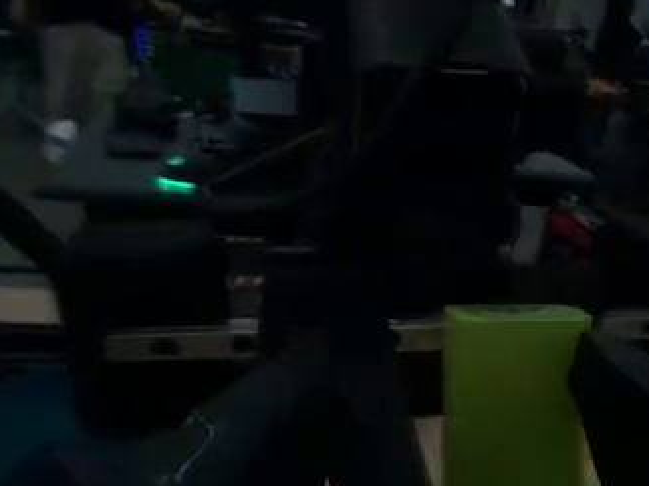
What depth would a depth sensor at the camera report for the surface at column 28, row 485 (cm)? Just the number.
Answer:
42
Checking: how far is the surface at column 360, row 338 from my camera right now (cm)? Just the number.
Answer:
15
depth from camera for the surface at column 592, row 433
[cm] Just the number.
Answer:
9
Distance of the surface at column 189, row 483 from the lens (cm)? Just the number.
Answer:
6
